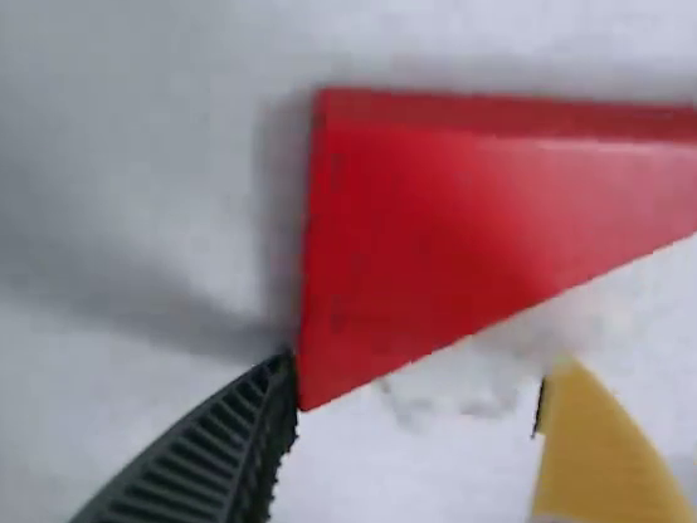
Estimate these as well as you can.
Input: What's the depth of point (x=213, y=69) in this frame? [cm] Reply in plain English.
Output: Point (x=213, y=69) lies at roughly 7 cm from the camera.
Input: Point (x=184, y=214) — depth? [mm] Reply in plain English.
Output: The distance from the camera to point (x=184, y=214) is 90 mm.
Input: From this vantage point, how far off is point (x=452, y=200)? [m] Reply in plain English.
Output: From where the picture was taken, point (x=452, y=200) is about 0.08 m away.
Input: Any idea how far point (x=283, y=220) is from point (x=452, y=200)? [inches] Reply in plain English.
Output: The Euclidean distance from point (x=283, y=220) to point (x=452, y=200) measures 1 in.
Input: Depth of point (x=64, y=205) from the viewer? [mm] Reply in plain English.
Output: Relative to the camera, point (x=64, y=205) sits at a depth of 86 mm.
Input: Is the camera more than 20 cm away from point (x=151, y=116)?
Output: nope
